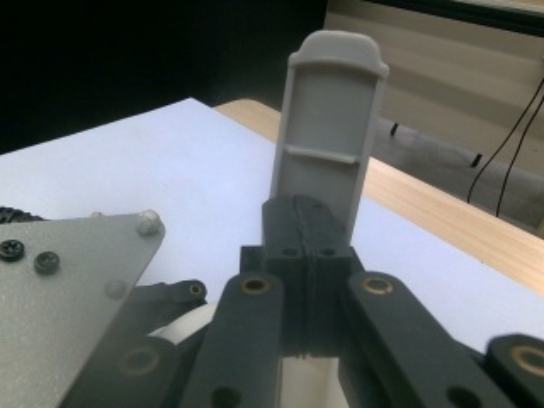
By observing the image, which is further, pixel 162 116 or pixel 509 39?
pixel 509 39

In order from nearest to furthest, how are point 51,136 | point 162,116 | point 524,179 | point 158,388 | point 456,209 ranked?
point 158,388 < point 456,209 < point 162,116 < point 51,136 < point 524,179

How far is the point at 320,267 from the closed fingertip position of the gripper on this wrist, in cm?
3.3

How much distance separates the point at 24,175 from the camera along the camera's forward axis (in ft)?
1.123

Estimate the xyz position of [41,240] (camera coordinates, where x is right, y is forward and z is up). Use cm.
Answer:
(-4.7, 7.3, -0.7)

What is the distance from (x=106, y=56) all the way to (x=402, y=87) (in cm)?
106.2

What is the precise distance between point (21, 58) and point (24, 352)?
0.667 meters

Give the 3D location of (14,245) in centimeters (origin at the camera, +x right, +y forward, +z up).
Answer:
(-5.0, 7.0, -0.8)

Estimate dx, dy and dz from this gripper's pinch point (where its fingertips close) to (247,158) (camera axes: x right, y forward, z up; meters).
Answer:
(-0.031, 0.278, 0.056)

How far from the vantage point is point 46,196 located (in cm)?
32.1

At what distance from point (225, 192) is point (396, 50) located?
1206mm

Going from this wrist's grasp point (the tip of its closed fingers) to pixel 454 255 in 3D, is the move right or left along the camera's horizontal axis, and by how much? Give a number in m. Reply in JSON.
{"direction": "right", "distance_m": 0.141}

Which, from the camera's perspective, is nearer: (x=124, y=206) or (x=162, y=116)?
(x=124, y=206)

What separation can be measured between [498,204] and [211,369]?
167.4cm

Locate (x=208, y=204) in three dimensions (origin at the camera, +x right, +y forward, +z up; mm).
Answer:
(-57, 327, -1)

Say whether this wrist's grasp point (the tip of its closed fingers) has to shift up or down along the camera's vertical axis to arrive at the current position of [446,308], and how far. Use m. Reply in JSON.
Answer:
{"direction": "down", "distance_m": 0.064}

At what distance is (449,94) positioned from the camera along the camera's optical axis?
1.279m

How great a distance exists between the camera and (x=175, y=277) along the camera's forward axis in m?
0.262

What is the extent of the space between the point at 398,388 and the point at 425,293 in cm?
23.8

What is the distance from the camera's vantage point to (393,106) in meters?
1.424

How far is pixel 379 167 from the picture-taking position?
1.430 feet

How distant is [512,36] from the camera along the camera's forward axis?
1.097m

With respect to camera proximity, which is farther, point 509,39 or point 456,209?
point 509,39

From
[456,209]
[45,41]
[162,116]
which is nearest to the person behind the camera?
[456,209]

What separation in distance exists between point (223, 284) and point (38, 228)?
194 mm

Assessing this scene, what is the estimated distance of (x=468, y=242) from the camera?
0.347 m

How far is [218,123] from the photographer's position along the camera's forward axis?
0.448 meters
